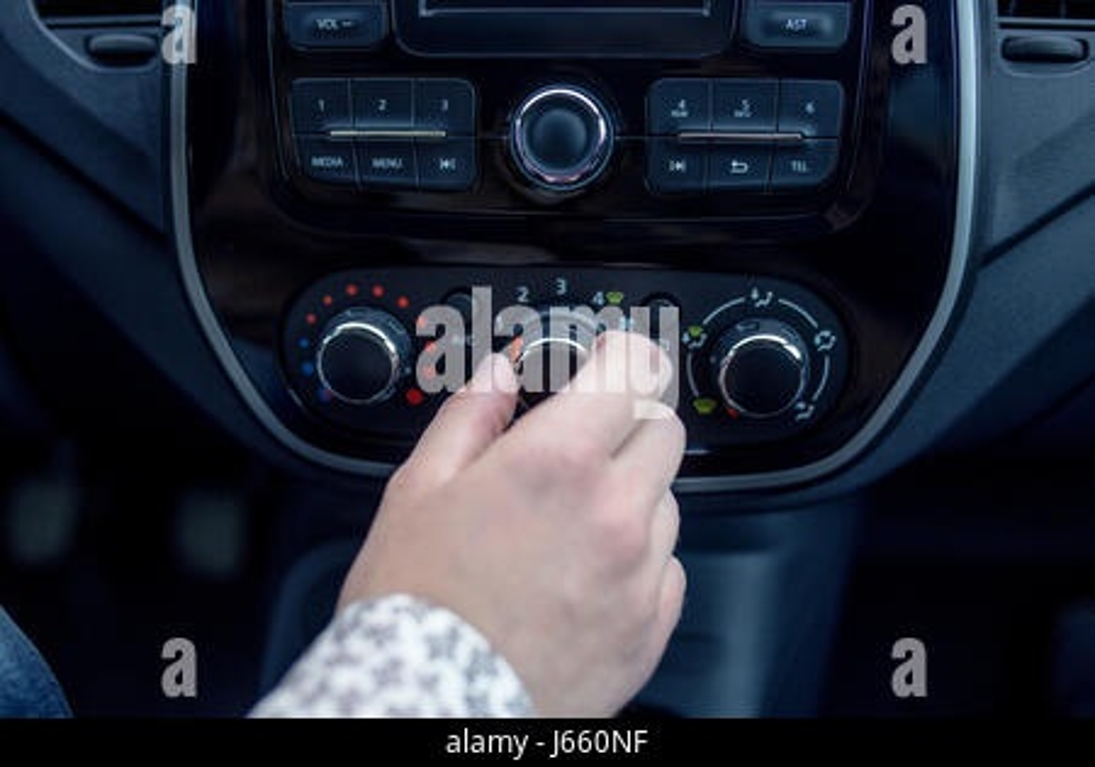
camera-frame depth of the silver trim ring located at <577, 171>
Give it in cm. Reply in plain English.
Maybe 50 centimeters.
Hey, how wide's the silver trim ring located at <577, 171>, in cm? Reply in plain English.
I'd put it at 3 centimeters.
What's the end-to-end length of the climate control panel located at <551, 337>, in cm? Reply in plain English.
Probably 19 centimeters.
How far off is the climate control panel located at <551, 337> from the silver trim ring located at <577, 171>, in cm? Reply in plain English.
Straight line: 5 centimeters.
